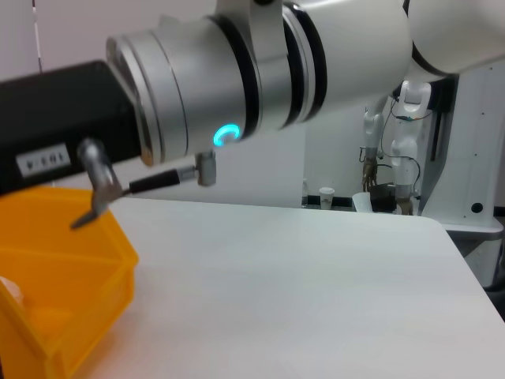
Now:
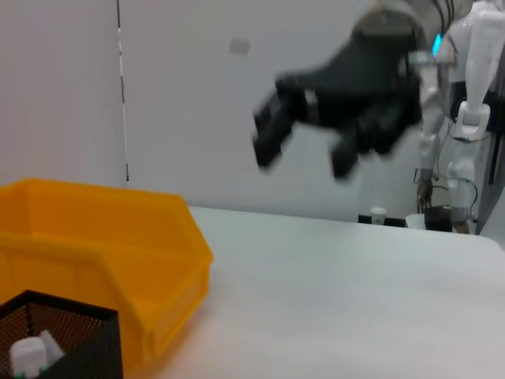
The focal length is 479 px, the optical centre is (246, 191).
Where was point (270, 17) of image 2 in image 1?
out of view
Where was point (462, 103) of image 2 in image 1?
[404, 82]
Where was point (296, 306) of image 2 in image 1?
[234, 305]
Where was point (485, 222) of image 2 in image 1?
[428, 198]
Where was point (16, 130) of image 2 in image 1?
out of view
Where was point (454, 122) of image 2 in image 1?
[397, 101]
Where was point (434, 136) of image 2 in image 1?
[377, 115]
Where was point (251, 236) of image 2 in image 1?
[188, 228]
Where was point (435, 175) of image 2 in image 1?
[380, 154]
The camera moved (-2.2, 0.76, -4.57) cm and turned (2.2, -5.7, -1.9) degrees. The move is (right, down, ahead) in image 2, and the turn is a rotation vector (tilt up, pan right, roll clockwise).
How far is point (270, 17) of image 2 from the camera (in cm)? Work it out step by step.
Match in image 1: out of view, so can't triangulate
Depth by eye ≈ 71.5 cm
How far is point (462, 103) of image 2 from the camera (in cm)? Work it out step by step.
Match in image 1: (404, 82)
Lens distortion: small
Corrected for the turn = (404, 82) rotated by (-2.2, 5.7, 1.9) degrees = (461, 104)
Shift in x = 461 − 462 = -1 px, too small to triangulate
Depth by eye ≈ 171.5 cm
